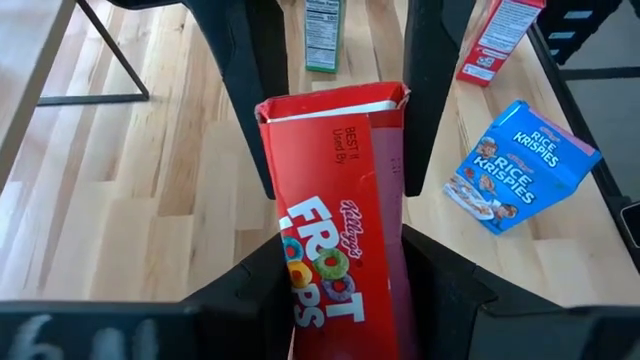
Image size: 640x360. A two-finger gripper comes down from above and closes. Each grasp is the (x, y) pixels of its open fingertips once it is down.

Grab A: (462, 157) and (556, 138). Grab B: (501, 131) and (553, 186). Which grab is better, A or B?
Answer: A

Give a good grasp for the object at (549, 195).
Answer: [[487, 119], [569, 200]]

